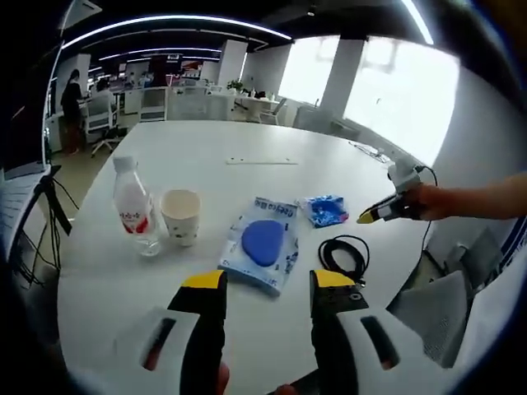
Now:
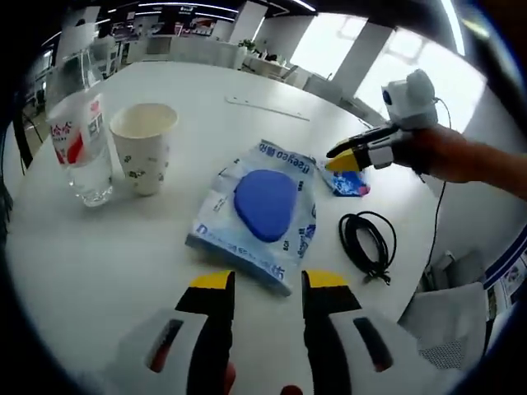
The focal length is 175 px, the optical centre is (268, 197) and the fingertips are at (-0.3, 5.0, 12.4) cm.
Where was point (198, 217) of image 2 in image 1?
[222, 257]
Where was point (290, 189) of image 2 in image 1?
[278, 230]
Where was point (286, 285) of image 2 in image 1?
[278, 289]
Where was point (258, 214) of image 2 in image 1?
[258, 250]
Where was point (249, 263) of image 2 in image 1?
[254, 278]
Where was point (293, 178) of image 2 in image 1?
[281, 222]
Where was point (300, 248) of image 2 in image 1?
[286, 268]
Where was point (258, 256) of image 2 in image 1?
[260, 274]
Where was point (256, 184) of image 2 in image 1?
[255, 230]
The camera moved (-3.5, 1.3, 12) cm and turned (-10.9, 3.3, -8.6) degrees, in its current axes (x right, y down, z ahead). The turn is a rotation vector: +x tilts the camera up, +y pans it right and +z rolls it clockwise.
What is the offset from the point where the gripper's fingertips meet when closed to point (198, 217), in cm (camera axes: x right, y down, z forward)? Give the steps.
Same point in image 1: (222, 257)
Lens distortion: small
With the camera's turn undone = (222, 257) rotated by (10.9, -3.3, 8.6) degrees = (207, 215)
Shift in x = 207 - 198 = 9 px, too small to triangulate
Depth by eye ~ 15.0 cm
Right of the camera ~ -6.4 cm
Down from the camera ~ 1.8 cm
From the fingertips = (right, down, depth) - fingertips = (-6.4, 1.8, 15.0) - (-0.3, 5.0, 12.4) = (-6.1, -3.2, 2.6) cm
Between the fingers? no
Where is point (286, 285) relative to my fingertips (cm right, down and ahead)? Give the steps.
Same point in image 1: (278, 289)
Lens distortion: too large to triangulate
Depth by eye ~ 14.0 cm
Right of the camera ~ 1.6 cm
Down from the camera ~ 7.8 cm
From the fingertips = (right, down, depth) - fingertips = (1.6, 7.8, 14.0) - (-0.3, 5.0, 12.4) = (1.9, 2.8, 1.6) cm
Between the fingers? no
